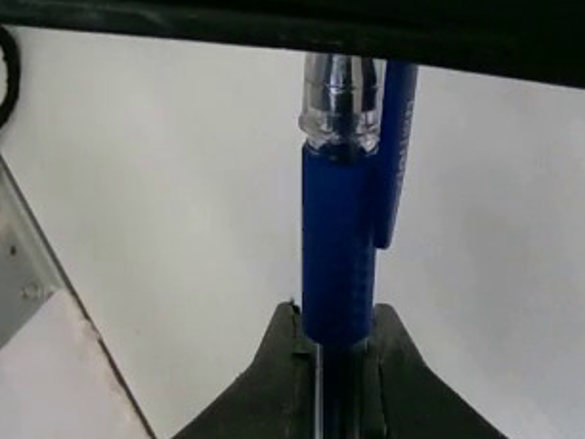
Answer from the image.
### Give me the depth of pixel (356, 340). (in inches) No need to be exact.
About 4 in from the camera.

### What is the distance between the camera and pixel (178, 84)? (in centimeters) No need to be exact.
42 cm.

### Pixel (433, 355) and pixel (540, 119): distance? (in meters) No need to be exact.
Roughly 0.12 m.

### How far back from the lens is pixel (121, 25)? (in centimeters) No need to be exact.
Looks like 7 cm.

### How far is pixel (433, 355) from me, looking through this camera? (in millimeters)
Maybe 342 mm.

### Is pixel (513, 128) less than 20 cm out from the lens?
No

